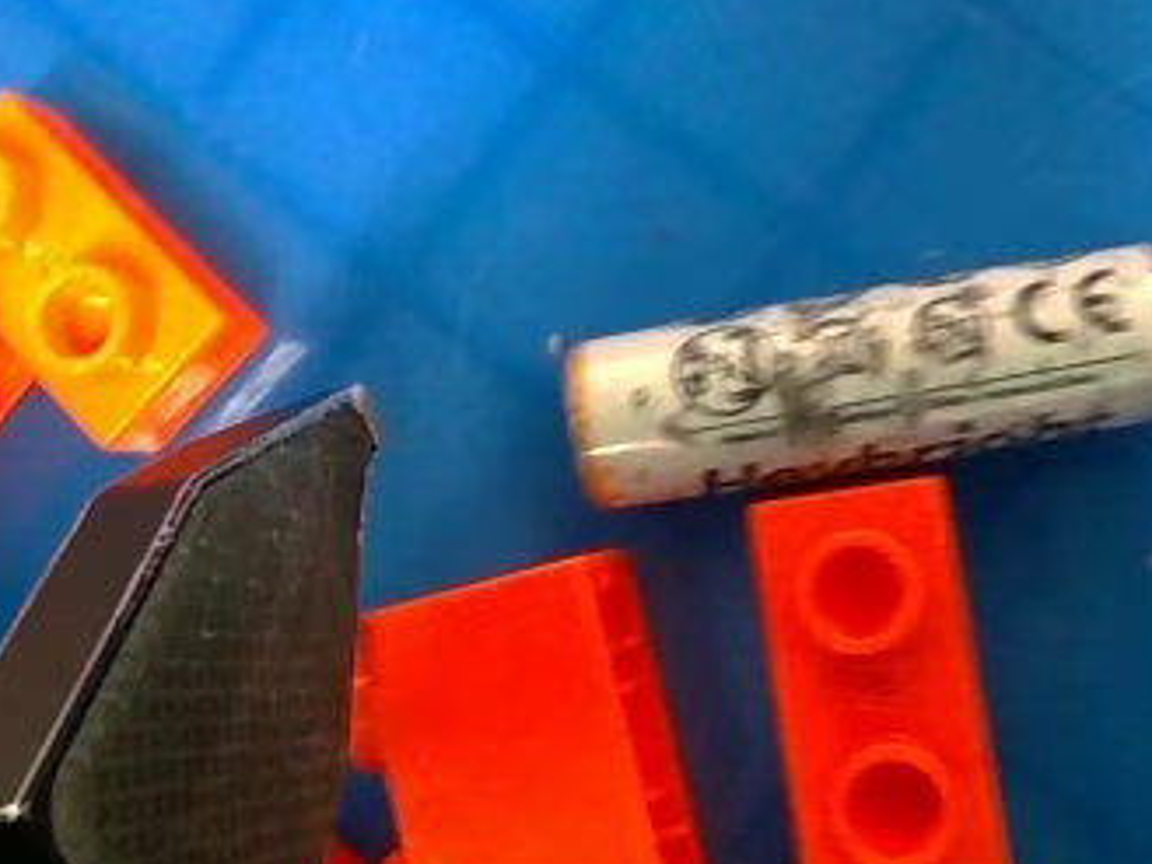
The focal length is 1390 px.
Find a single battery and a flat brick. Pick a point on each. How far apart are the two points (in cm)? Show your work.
Single battery: at (884, 372), depth ≈ 11.0 cm
Flat brick: at (877, 687), depth ≈ 11.0 cm
Offset across the image ≈ 2.5 cm
Depth offset = 11.0 - 11.0 = 0.0 cm
Straight-line distance = √(offset across the image² + depth offset²) = √(2.5² + 0.0²) = 2.5 cm
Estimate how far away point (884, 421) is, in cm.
11.1
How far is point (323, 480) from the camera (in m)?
0.099
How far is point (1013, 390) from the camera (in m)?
0.110
